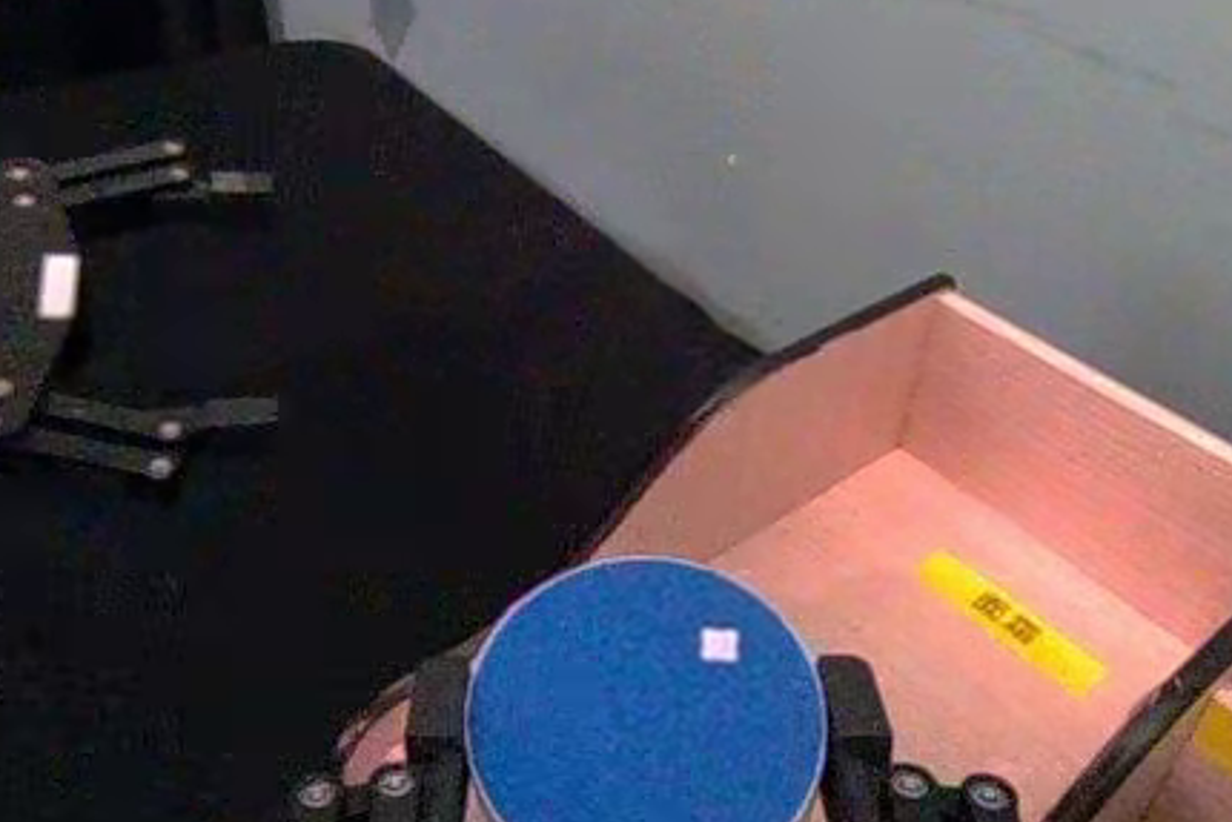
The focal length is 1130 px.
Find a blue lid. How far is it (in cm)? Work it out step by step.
Position in the image: (646, 720)
Edges: (468, 726), (823, 726)
Apparent span = 823 - 468 = 355 px
True span ~ 4.5 cm
Depth = focal length * true span / apparent span = 1130 * 4.5 / 355 = 14.3 cm
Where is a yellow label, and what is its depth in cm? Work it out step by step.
Position in the image: (958, 582)
Edges: (925, 560), (1095, 683)
Apparent span = sqrt((1095 - 925)**2 + (683 - 560)**2) = 210 px
True span ~ 4.9 cm
Depth = focal length * true span / apparent span = 1130 * 4.9 / 210 = 26.4 cm
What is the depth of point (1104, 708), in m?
0.258
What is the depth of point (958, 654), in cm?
27.1
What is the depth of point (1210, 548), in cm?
26.0
